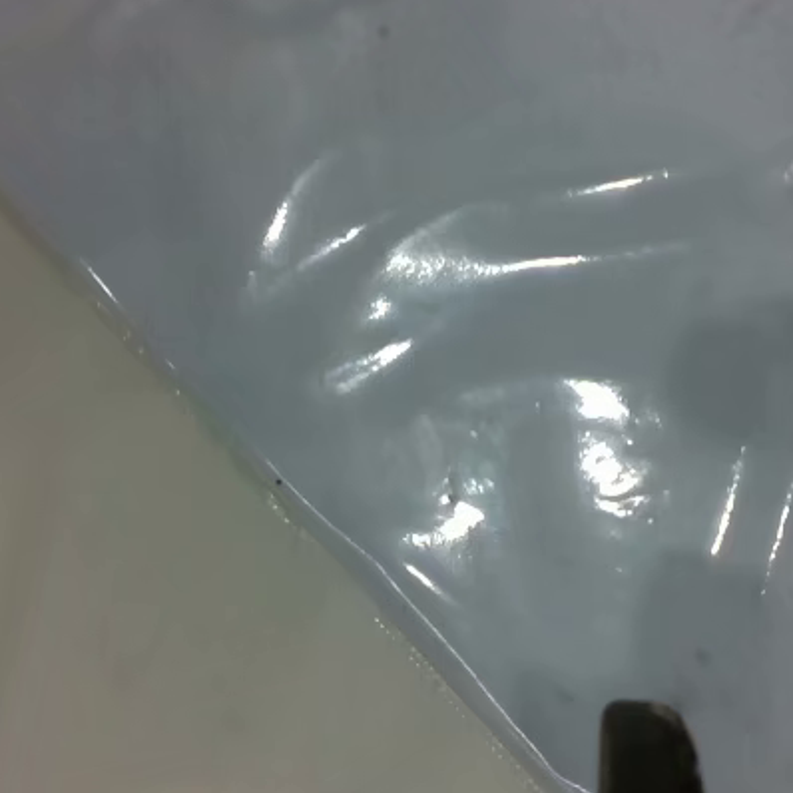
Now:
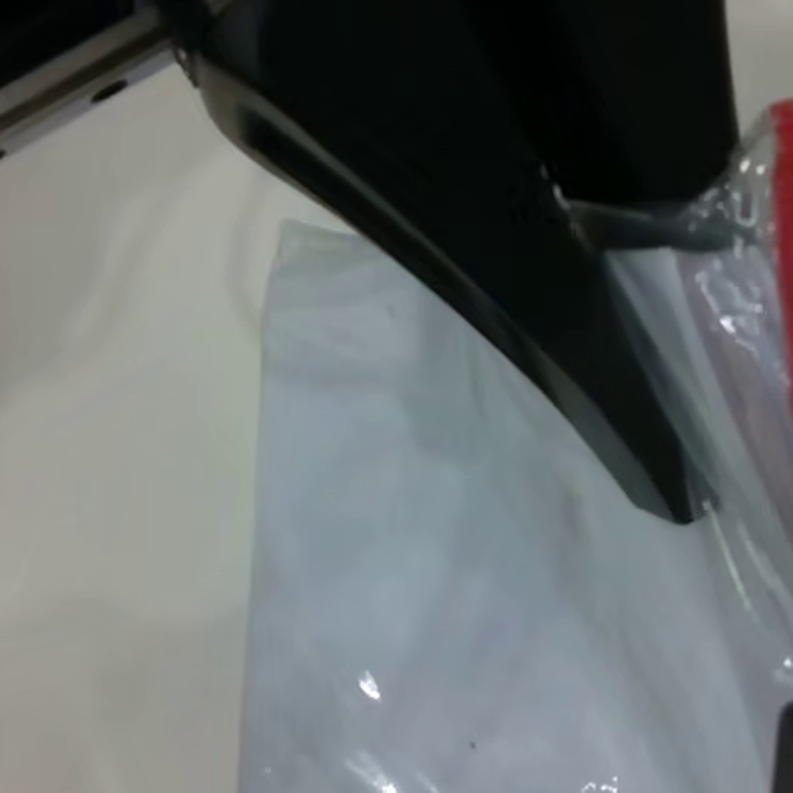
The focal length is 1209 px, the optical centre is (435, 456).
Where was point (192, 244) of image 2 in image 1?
out of view
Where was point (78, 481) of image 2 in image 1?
out of view
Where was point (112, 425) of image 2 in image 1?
out of view
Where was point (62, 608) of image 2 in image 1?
out of view
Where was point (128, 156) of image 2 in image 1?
out of view
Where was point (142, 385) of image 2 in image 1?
out of view
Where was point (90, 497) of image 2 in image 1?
out of view
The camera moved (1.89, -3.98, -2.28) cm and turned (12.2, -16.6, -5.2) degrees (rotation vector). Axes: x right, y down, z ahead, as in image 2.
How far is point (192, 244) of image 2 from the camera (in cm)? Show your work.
In image 1: out of view, so can't triangulate
Depth by eye ≈ 36.0 cm
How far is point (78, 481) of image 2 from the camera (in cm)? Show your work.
In image 1: out of view, so can't triangulate
Depth by eye ≈ 36.2 cm
